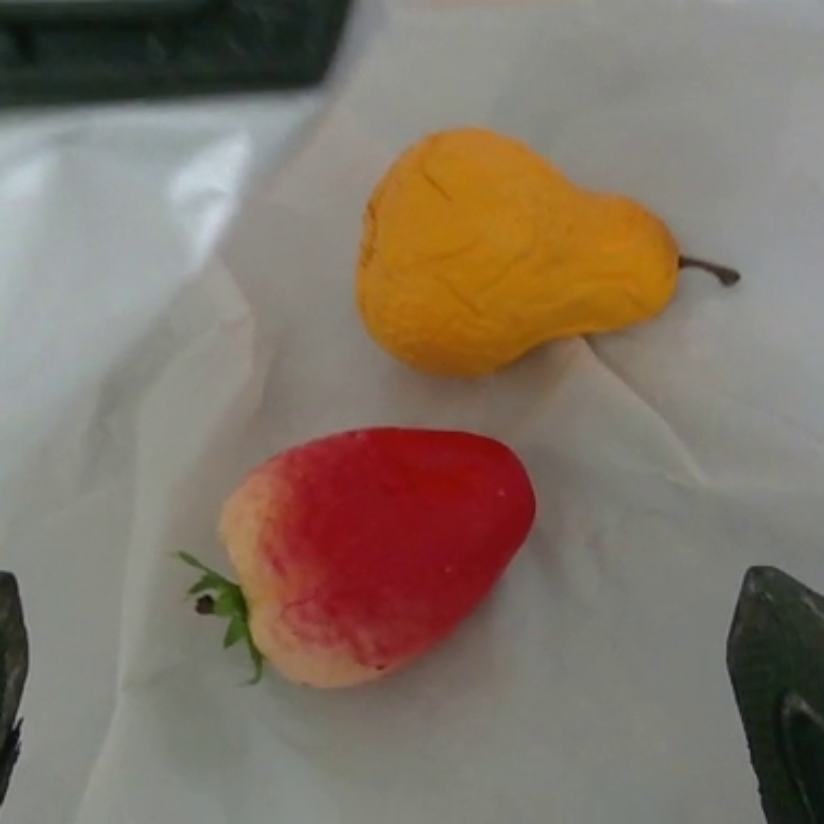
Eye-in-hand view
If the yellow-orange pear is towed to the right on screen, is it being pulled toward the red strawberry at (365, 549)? No.
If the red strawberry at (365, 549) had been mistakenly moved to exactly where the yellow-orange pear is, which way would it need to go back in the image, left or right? Left.
